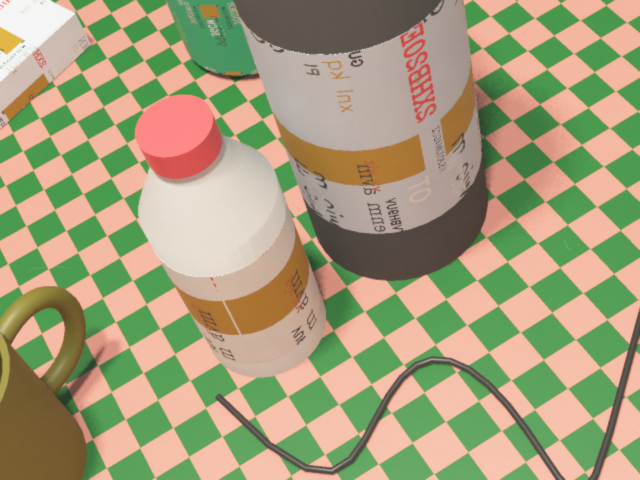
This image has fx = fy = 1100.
### Camera distance of the mug at (33, 405)? In cm, please. Roughly is fine.
46 centimeters

### I need to know if pixel (404, 209) is closer than 100 centimeters to the camera.
Yes

### Could you figure out which of pixel (558, 157) and the bottle at (227, 240) is farther away?
Pixel (558, 157)

